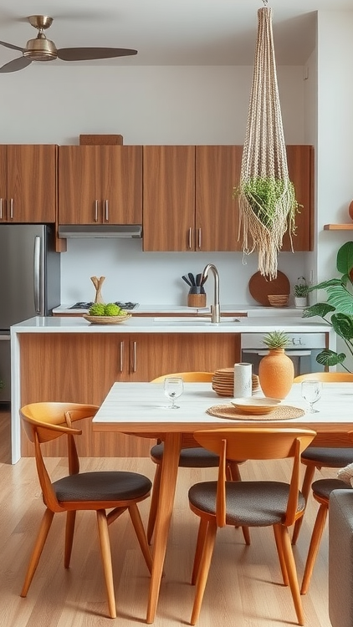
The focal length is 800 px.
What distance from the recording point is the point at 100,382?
513cm

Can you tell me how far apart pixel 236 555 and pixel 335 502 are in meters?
1.23

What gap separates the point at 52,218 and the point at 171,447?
415 cm

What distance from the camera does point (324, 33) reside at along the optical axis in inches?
228

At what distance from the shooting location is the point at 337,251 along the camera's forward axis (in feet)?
19.4

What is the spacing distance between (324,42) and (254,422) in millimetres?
3854

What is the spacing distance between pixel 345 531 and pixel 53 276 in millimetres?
5139

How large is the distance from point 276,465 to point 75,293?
2.94 meters

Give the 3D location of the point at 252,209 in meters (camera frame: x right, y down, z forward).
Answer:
(0.32, -0.44, 3.34)

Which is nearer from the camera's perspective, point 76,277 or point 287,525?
point 287,525

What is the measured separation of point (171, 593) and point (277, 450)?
2.73 feet

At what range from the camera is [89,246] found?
724cm

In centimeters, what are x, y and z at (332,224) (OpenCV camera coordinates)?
(113, -64, 579)

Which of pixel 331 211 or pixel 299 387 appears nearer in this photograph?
pixel 299 387

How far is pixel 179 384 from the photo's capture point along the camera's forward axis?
10.2 feet

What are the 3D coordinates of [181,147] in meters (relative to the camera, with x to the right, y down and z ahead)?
(0.04, -1.39, 6.66)

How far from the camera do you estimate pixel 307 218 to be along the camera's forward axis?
6464 mm

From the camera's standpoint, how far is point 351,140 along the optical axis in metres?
5.85

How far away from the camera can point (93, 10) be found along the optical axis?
5641 mm

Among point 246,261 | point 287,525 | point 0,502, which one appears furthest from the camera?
point 246,261

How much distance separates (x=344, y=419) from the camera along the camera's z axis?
9.56 ft

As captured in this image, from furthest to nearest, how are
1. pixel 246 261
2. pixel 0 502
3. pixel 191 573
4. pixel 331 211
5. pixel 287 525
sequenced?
pixel 246 261 → pixel 331 211 → pixel 0 502 → pixel 191 573 → pixel 287 525

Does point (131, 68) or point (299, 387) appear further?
point (131, 68)
